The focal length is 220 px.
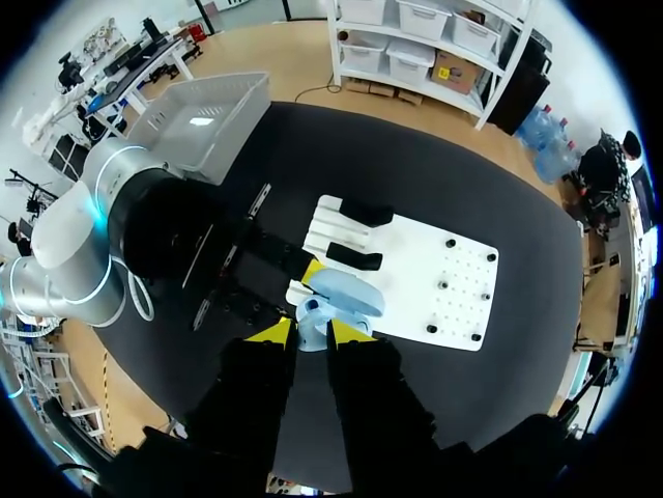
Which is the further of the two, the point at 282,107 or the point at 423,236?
the point at 282,107

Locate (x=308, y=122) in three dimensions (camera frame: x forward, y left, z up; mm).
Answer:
(363, 19, 220)

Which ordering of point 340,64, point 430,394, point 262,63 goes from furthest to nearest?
point 262,63 > point 340,64 > point 430,394

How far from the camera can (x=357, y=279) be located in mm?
125

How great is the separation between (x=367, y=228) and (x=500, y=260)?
0.235 metres

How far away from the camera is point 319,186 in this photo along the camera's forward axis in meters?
0.324

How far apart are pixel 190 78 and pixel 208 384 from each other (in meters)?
2.015

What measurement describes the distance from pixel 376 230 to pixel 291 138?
0.220 m

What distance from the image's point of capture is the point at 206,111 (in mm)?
417

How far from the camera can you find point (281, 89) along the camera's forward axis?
1.453 m

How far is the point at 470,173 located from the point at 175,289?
0.546 metres

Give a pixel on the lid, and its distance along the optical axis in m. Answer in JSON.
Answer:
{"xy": [349, 294], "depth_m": 0.120}

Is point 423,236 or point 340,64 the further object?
point 340,64

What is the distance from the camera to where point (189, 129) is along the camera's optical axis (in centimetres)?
40.9

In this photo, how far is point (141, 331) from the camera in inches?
11.49

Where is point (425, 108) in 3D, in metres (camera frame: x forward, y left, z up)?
(1.262, -0.790, 0.989)

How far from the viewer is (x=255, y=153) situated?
356mm

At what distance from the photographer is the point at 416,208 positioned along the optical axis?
0.300m
